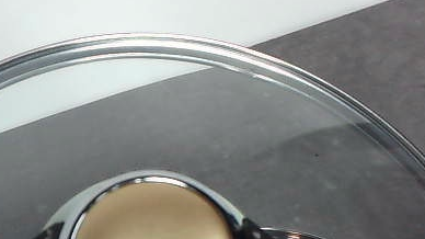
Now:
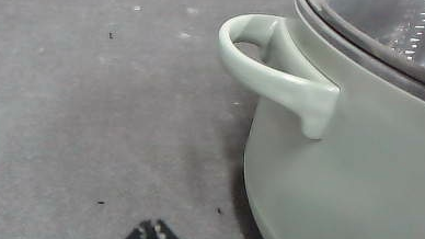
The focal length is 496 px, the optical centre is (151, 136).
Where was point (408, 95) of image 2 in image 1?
out of view
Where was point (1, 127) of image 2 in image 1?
out of view
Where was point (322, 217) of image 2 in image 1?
out of view
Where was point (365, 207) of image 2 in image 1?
out of view
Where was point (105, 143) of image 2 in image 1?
out of view
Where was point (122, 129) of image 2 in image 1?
out of view
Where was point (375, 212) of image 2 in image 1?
out of view
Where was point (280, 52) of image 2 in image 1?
out of view
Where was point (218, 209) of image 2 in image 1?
out of view
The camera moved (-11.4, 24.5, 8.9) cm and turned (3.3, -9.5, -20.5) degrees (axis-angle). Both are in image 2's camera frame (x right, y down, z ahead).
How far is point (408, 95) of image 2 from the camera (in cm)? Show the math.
Same point in image 1: out of view, so can't triangulate
Estimated depth ≈ 16.8 cm
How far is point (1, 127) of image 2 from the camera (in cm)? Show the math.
Same point in image 1: out of view, so can't triangulate
Estimated depth ≈ 36.1 cm
